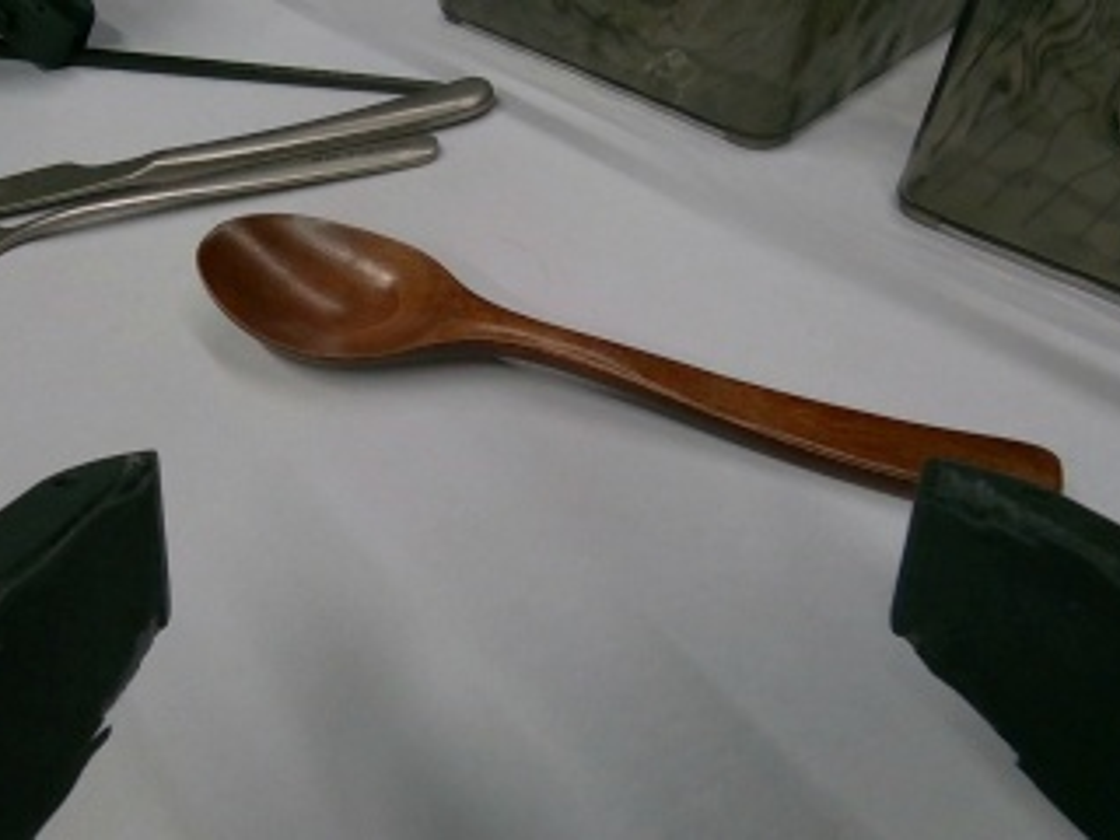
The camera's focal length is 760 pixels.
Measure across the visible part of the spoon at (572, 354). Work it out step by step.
True size ≈ 17.6 cm
Endpoints: (196, 260), (1058, 476)
Apparent size = √((1058 - 196)² + (476 - 260)²) = 889 px
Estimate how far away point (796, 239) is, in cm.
18.1
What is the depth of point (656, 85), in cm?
22.2
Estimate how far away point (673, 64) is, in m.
0.213
